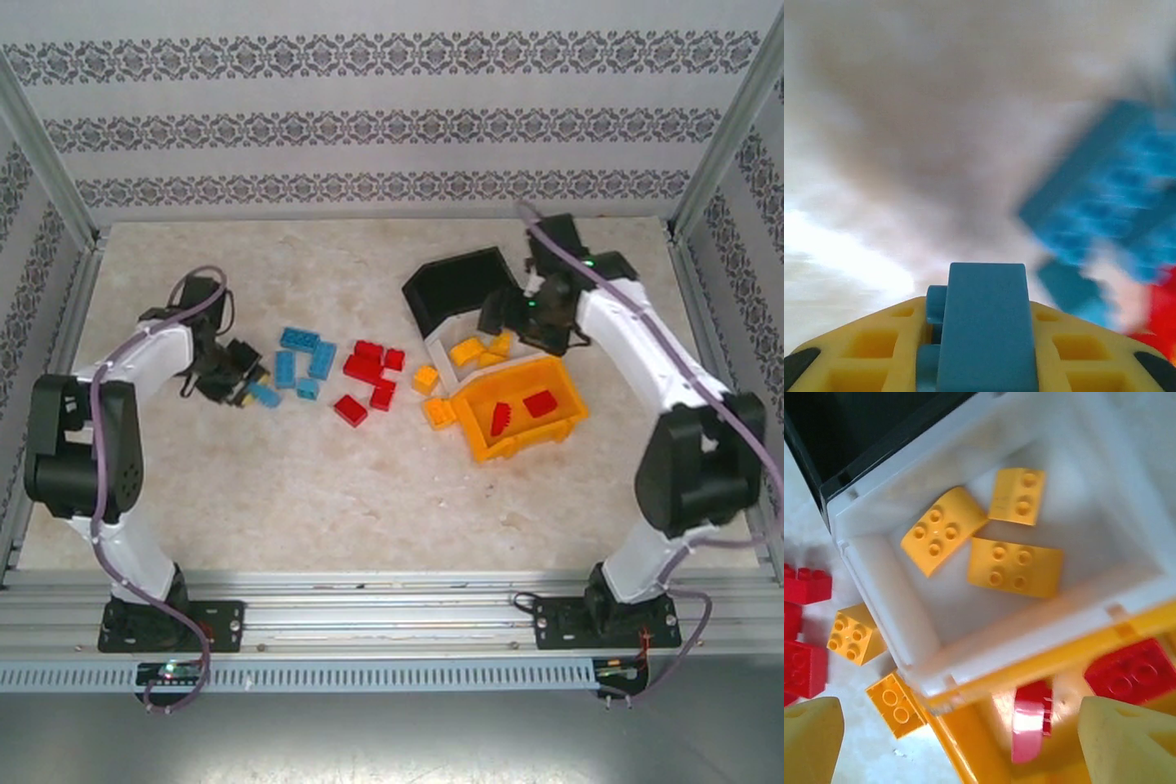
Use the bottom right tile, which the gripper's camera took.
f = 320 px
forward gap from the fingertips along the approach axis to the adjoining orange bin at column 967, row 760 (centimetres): 7.6
